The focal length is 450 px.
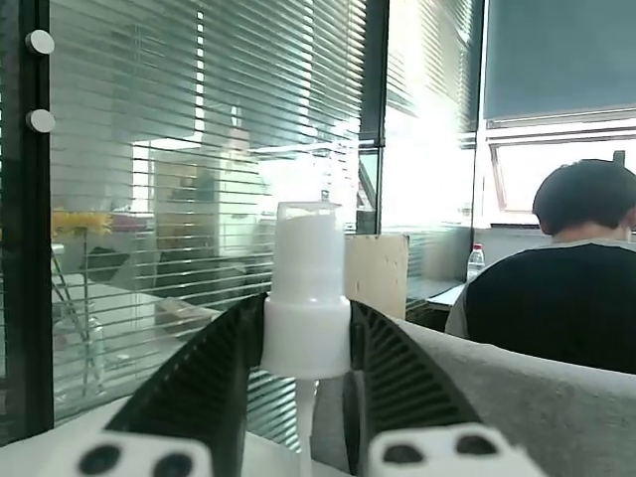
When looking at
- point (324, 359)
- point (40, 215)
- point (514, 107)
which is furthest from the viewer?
point (514, 107)

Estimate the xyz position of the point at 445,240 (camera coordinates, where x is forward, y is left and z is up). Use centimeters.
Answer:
(200.1, -53.3, -1.0)

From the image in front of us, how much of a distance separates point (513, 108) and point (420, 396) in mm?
2433

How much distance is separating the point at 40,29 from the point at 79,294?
39.3cm

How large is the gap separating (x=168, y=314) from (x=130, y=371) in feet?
0.40

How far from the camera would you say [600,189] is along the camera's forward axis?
79.8 centimetres

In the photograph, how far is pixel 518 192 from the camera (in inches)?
90.36

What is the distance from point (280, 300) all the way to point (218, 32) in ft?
2.99

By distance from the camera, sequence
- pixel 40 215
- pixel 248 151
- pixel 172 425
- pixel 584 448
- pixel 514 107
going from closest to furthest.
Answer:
pixel 172 425, pixel 584 448, pixel 40 215, pixel 248 151, pixel 514 107

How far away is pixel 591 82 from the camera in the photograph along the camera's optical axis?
205.8 cm

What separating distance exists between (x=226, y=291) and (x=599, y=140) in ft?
6.36

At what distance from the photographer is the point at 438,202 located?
191.4cm

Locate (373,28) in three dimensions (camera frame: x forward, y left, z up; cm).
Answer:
(139.1, -14.4, 65.1)

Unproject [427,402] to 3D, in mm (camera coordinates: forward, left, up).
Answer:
(86, -19, -31)

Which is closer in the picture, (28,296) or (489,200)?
(28,296)

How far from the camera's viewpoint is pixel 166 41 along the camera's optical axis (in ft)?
2.63

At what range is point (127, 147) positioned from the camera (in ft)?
2.50

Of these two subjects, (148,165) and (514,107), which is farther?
(514,107)

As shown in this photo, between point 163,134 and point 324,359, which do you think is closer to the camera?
point 324,359

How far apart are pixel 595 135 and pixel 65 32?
2180mm

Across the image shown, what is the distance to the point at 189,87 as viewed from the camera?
2.806ft

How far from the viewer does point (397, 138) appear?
61.88 inches

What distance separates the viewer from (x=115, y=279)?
77.9 cm
